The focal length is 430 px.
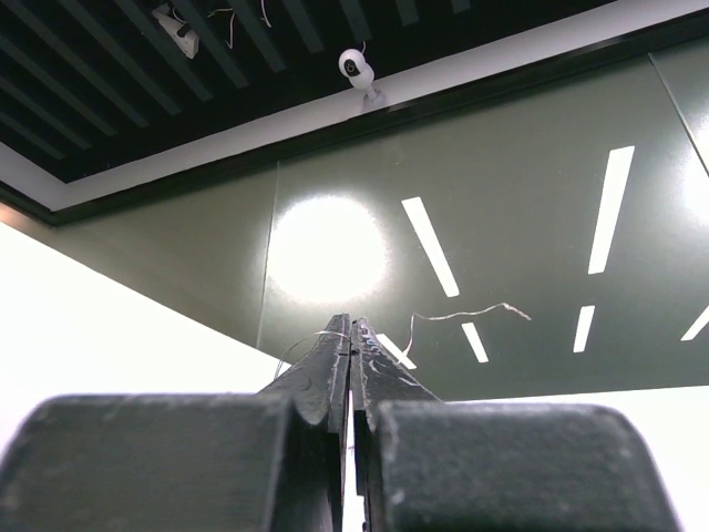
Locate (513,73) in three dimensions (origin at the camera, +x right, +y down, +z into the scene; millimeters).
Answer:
(447, -558, 1218)

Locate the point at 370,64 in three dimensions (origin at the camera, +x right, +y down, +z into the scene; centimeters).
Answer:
(4.8, -67.5, 141.4)

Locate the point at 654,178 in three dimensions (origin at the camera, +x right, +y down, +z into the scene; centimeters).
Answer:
(67.5, -20.6, 96.8)

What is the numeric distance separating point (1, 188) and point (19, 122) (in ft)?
0.93

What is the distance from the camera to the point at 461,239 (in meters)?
1.10

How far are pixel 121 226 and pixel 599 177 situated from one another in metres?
1.70

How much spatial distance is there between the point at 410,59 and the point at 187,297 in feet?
3.46

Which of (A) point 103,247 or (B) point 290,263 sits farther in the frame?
(A) point 103,247

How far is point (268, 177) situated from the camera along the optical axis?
1524 millimetres

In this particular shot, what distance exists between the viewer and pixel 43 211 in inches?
71.83

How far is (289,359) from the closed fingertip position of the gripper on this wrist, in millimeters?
1018

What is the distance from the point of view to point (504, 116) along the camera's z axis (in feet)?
4.02

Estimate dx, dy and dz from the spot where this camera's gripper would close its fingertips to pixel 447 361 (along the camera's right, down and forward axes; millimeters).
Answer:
(205, 186, 815)

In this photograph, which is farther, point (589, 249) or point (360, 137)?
point (360, 137)

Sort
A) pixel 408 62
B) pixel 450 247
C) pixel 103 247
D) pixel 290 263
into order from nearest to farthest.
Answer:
pixel 450 247 → pixel 290 263 → pixel 408 62 → pixel 103 247

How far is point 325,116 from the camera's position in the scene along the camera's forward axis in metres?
1.47

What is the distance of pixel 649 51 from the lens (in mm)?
1132

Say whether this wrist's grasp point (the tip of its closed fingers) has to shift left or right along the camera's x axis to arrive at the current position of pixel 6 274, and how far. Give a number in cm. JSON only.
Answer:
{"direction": "left", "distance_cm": 26.4}

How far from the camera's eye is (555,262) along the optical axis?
97.2 centimetres

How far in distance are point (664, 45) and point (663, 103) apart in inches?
7.74

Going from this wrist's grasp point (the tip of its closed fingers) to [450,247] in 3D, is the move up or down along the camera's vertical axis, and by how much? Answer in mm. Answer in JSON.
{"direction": "up", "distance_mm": 76}

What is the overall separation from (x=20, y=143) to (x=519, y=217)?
1.90 metres

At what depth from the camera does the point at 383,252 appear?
1.18 metres

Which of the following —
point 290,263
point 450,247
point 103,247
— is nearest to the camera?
point 450,247

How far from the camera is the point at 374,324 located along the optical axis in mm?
1084

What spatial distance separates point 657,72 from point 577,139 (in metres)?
0.27

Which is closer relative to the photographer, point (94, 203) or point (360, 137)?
point (360, 137)
